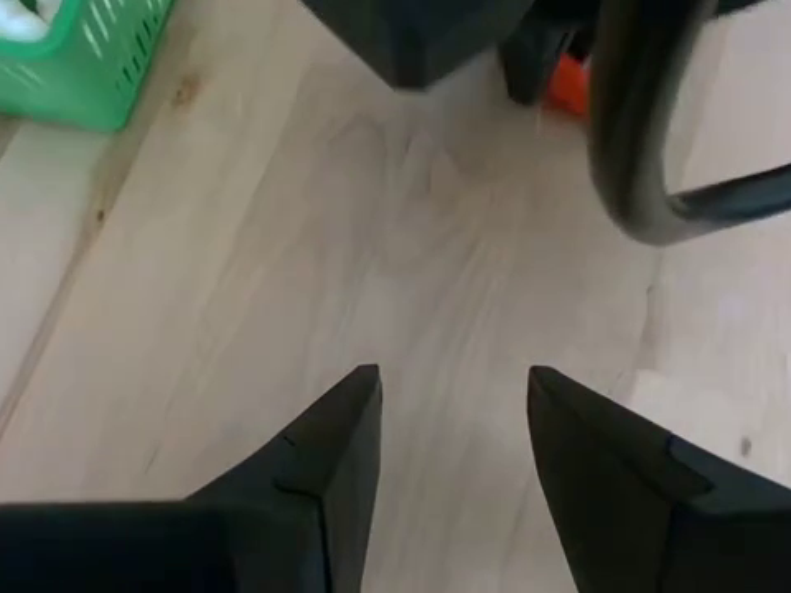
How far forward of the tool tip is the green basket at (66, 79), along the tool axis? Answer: ~0.074 m
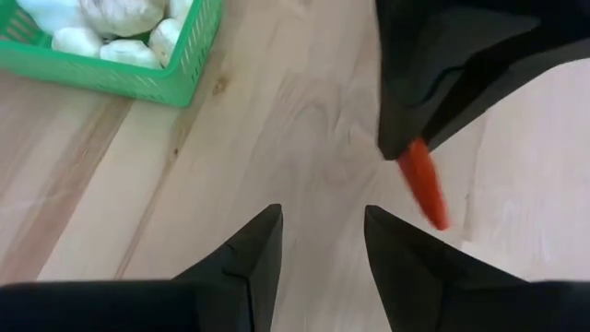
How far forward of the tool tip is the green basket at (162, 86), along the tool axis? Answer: ~0.081 m
